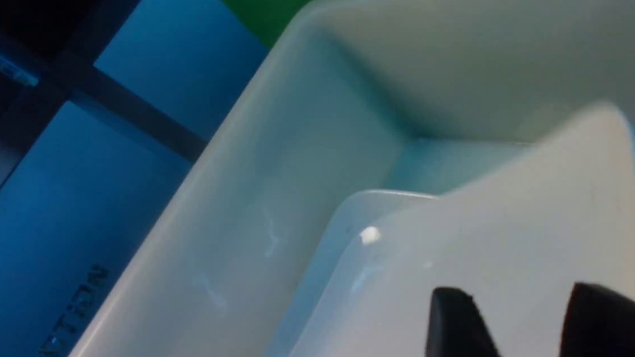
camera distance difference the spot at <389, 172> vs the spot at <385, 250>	7.2 cm
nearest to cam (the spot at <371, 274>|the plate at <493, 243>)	The plate at <493, 243>
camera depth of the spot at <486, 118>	34.3 cm
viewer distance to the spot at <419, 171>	40.5 cm
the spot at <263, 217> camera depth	37.4 cm
